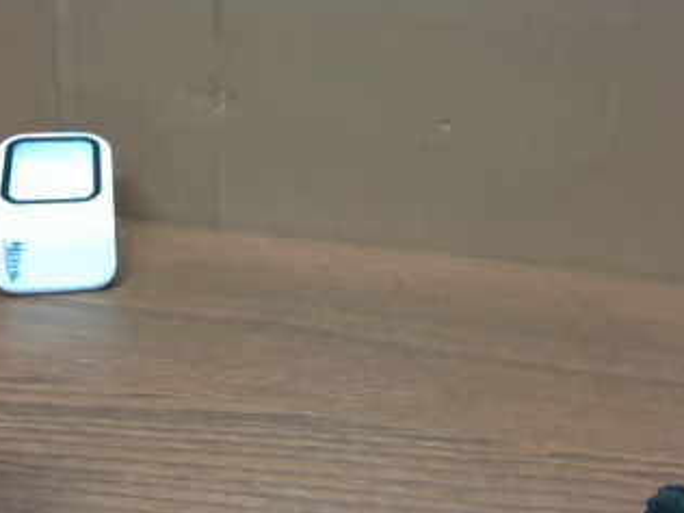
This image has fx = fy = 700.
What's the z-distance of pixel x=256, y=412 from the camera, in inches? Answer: 15.9in
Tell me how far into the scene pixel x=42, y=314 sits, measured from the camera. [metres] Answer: 0.483m
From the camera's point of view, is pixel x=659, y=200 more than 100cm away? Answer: no
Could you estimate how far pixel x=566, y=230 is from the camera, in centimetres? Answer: 60.8cm
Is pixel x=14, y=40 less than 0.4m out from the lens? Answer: no
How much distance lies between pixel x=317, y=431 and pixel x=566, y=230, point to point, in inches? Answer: 12.5in
